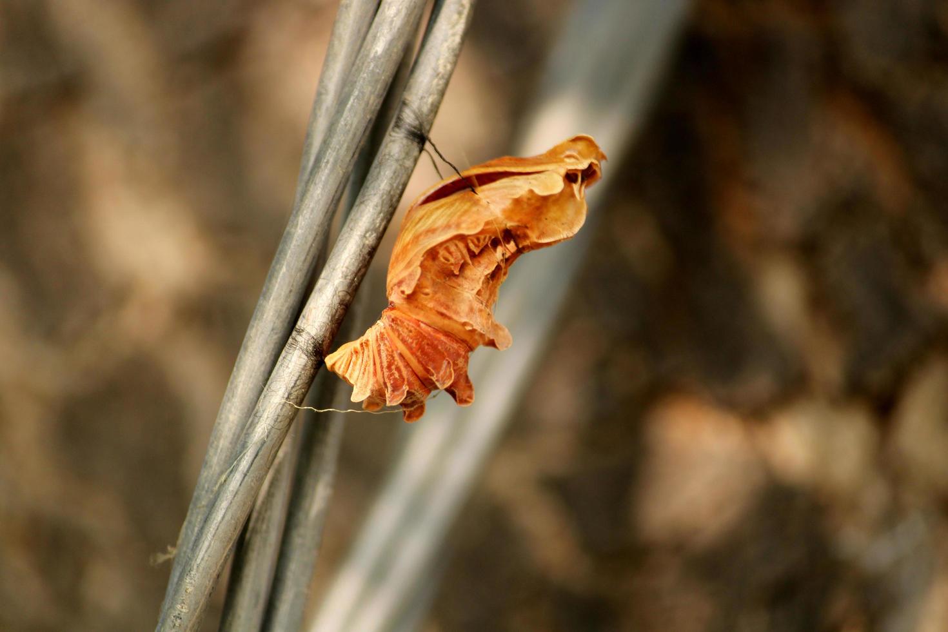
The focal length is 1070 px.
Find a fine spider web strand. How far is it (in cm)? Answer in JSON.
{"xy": [350, 409], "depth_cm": 10.1}
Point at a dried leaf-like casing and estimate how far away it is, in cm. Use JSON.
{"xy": [463, 272], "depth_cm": 9.6}
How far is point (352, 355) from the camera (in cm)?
9.5
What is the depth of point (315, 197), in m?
0.098
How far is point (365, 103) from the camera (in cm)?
9.7
